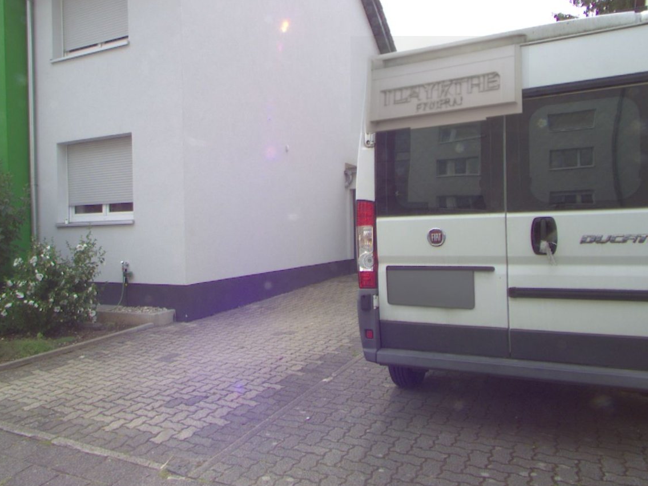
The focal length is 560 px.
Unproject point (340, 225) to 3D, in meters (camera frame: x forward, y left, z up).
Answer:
(13.31, -0.34, 0.40)

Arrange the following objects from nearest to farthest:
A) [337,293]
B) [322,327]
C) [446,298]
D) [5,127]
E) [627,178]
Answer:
[627,178] → [446,298] → [322,327] → [5,127] → [337,293]

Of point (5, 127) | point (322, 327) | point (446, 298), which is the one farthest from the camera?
point (5, 127)

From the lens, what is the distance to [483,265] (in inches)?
149

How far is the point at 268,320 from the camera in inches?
319

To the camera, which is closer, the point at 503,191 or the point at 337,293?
the point at 503,191

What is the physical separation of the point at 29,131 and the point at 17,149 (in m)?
0.39

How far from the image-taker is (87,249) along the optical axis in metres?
6.97

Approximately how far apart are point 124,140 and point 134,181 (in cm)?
79

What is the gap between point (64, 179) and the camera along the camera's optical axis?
353 inches

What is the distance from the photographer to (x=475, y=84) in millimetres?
3780

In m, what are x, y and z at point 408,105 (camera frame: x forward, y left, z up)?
(3.96, -0.57, 0.91)

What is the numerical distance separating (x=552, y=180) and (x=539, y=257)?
45 cm

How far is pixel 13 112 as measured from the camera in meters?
8.61

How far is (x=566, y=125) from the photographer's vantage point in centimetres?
352

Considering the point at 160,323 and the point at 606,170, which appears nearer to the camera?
the point at 606,170

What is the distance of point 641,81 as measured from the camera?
3.33 meters

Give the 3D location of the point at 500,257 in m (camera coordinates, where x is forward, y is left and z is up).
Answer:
(3.72, -1.09, -0.08)

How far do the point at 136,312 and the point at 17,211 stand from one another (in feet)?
7.13

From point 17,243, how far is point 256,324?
14.1ft

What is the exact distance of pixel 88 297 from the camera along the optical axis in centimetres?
710

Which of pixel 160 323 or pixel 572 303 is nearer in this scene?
pixel 572 303

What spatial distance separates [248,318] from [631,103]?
233 inches
